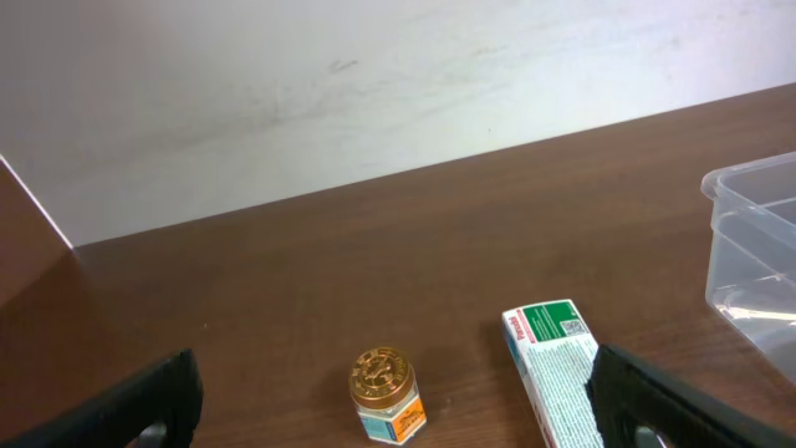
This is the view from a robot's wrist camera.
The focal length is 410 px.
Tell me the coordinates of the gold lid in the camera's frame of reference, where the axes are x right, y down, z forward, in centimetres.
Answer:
(-1.0, 8.8, 24.1)
